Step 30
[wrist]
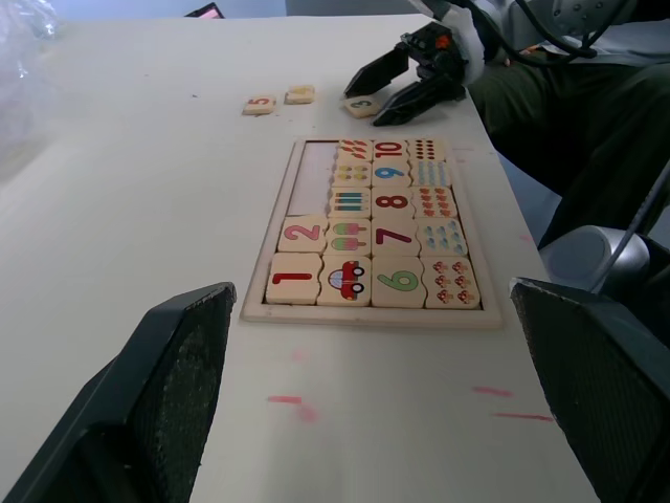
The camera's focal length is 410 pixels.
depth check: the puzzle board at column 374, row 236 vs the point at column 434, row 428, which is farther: The puzzle board at column 374, row 236.
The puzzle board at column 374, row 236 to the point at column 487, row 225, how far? Approximately 0.075 m.
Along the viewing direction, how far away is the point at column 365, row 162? Approximately 0.316 m.
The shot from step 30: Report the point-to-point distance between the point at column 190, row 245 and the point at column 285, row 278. Approximately 0.072 m.
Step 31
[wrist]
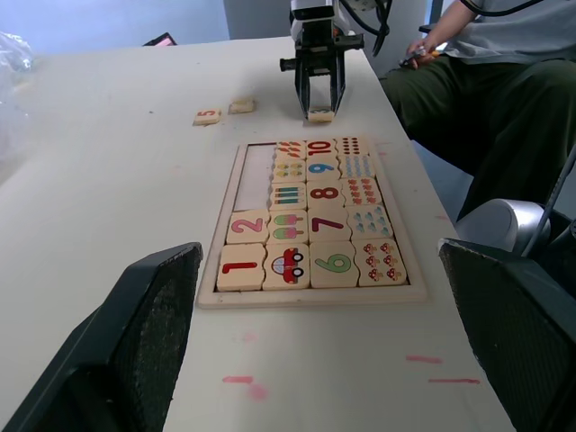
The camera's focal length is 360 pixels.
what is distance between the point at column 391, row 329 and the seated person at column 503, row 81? Approximately 0.991 m.
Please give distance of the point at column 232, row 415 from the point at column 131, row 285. Approximately 0.115 m.
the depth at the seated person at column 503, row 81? Approximately 0.924 m.
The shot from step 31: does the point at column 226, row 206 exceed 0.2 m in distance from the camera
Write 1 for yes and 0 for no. 1
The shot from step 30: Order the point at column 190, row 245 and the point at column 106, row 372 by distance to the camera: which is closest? The point at column 106, row 372.
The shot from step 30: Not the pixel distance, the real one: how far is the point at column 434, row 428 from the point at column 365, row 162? Approximately 0.205 m.
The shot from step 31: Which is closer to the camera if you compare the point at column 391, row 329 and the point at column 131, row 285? The point at column 131, row 285.
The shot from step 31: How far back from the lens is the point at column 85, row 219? Approximately 0.278 m.
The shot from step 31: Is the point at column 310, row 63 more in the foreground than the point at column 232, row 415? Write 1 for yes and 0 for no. 0
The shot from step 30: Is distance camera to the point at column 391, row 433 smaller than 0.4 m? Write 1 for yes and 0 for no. 1
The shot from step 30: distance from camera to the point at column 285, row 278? Approximately 0.226 m.
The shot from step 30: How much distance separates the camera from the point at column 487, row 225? Approximately 0.264 m.
